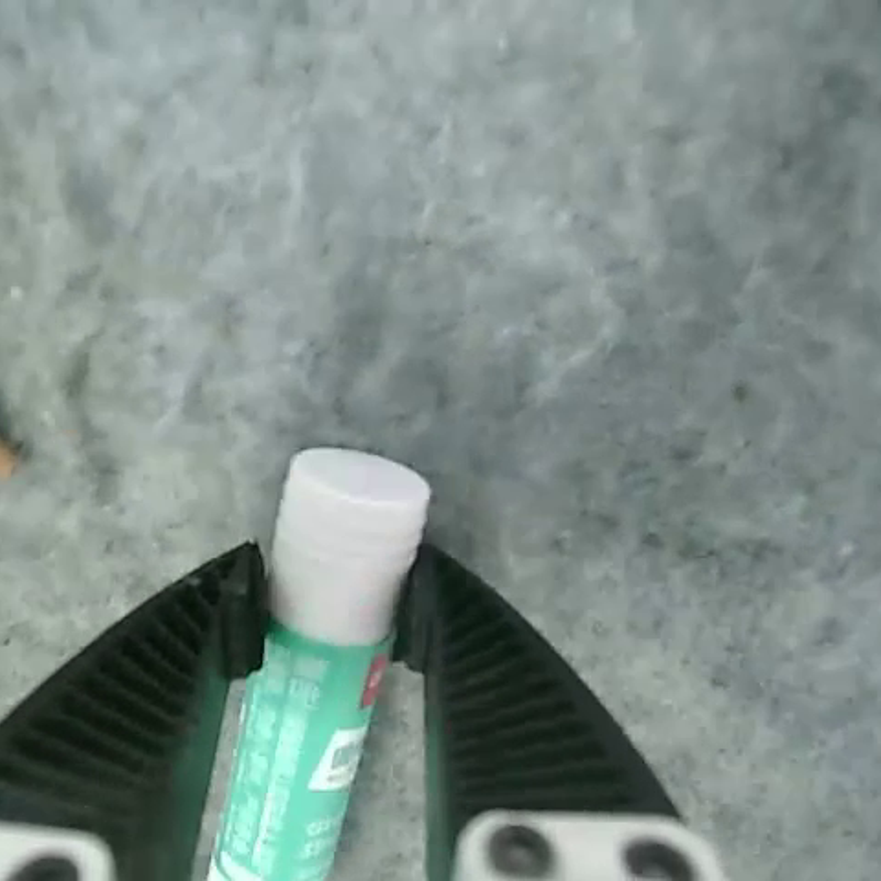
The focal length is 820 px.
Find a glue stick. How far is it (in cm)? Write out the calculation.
Position in the image: (323, 645)
Edge pixels: (262, 661), (377, 687)
Apparent span = √((377 - 262)² + (687 - 661)²) = 118 px
Actual span ≈ 1.7 cm
Distance = focal length · actual span / apparent span = 820 · 1.7 / 118 = 11.8 cm
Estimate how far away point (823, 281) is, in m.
0.12
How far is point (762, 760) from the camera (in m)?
0.14
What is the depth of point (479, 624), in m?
0.11
